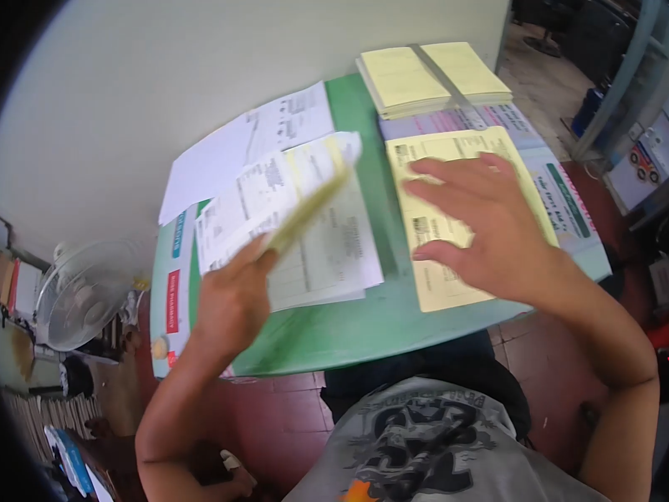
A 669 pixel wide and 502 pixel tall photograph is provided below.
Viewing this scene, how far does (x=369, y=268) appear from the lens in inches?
12.61

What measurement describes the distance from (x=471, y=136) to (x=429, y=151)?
8.7 centimetres

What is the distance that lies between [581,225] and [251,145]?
656mm

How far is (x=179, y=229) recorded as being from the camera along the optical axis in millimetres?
497

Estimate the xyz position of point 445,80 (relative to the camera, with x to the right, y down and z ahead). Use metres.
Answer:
(0.210, -0.348, 0.399)

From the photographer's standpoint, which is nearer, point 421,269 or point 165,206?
point 421,269

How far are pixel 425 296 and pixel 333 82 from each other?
54.1cm

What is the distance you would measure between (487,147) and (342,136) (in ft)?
0.798

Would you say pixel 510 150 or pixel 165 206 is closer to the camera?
pixel 510 150

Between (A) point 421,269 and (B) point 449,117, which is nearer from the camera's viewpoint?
(A) point 421,269

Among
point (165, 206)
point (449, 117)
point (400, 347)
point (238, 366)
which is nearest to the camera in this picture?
point (400, 347)

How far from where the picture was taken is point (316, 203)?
0.219 m

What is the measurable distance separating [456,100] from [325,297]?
42.9cm

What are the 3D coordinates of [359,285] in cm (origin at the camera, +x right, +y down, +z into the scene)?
(3.2, 4.4, 32.3)

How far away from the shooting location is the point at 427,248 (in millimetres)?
210

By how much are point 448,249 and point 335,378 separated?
410 mm

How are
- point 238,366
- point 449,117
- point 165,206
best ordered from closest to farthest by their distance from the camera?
1. point 238,366
2. point 449,117
3. point 165,206

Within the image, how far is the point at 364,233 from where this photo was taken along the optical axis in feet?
1.106

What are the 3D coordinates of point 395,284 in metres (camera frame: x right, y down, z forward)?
(0.080, 0.044, 0.330)

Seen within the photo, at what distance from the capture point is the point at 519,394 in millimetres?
335

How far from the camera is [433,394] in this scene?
12.34 inches

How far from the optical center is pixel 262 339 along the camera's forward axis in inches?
13.93

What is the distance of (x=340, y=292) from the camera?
32.8cm
